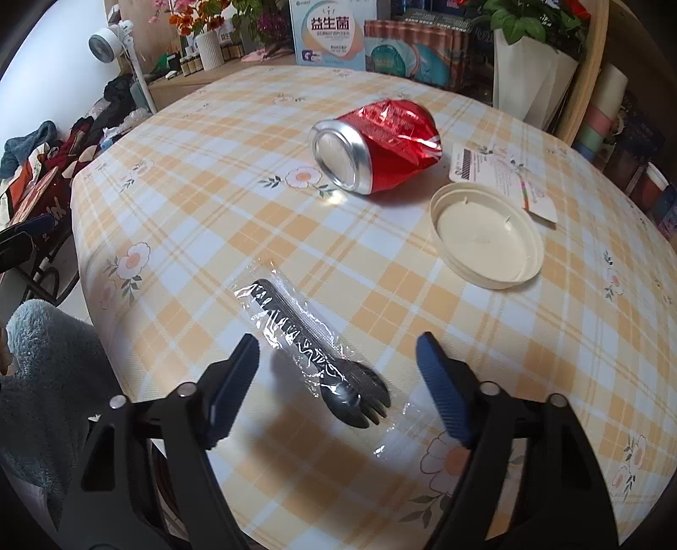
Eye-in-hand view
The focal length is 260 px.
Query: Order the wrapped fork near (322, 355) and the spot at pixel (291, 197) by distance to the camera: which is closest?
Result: the wrapped fork near (322, 355)
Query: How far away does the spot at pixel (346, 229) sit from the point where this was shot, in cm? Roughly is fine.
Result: 18 centimeters
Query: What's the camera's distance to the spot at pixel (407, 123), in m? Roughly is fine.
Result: 0.18 meters
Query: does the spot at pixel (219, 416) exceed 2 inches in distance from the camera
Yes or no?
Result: yes
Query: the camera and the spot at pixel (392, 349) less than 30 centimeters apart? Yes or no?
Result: yes
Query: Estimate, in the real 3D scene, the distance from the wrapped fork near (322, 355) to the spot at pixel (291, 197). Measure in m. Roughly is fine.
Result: 0.13 meters
